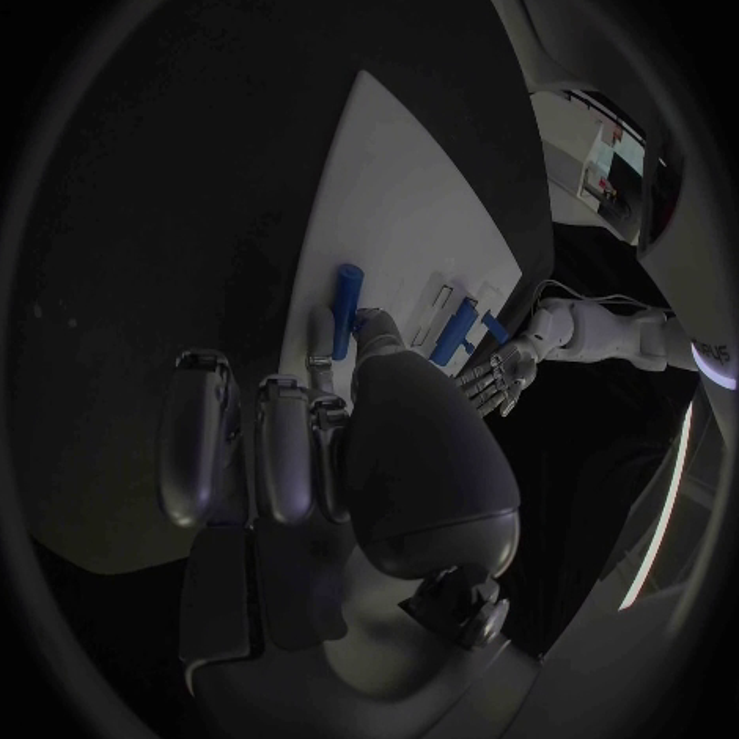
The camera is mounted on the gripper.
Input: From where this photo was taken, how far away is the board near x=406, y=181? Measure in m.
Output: 0.102 meters or so.
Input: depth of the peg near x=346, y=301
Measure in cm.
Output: 11.8 centimeters from the camera.
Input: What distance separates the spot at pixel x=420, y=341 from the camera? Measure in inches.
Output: Roughly 8.0 inches from the viewpoint.
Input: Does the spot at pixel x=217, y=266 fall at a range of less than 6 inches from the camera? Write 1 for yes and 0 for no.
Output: 1
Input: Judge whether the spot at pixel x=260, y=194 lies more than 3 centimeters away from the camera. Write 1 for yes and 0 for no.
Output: 1
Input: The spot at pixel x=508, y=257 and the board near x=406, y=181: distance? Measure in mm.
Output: That's roughly 222 millimeters.
